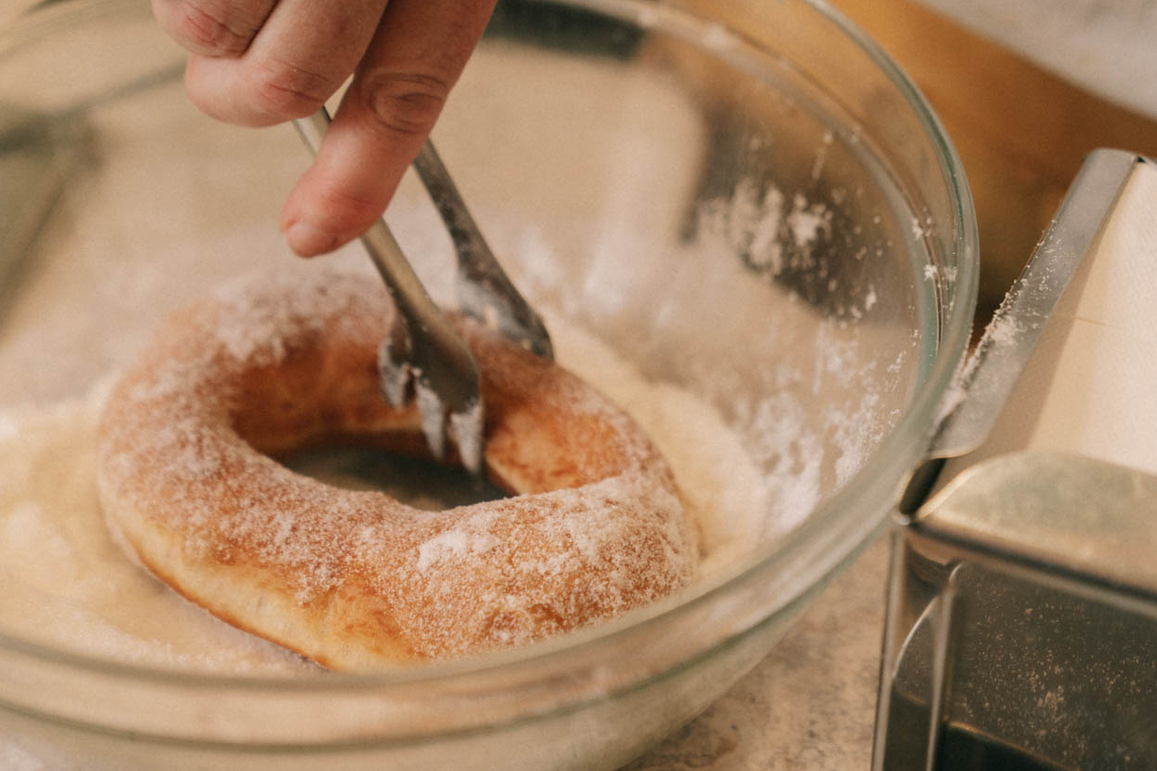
**Question:** how far between the sugar-coated doughnut near 372,540 and pixel 316,219
A rough figure will do.
**Answer:** 7 cm

**Question:** how far between pixel 130,254 and pixel 261,38
A rough figure will do.
**Answer:** 15 cm

**Question:** How far from the camera would you say the sugar-coated doughnut near 372,540 is? A rough figure will do.
**Answer:** 35 cm

**Question:** Quick one: depth of pixel 261,38? A rough figure will do.
**Answer:** 32 cm

**Question:** Along the viewing direction, how far away is pixel 275,340? A rough figure will do.
**Answer:** 40 cm

**Question:** Pixel 130,254 or pixel 316,219: which one is nearer the camera?
**Answer:** pixel 316,219

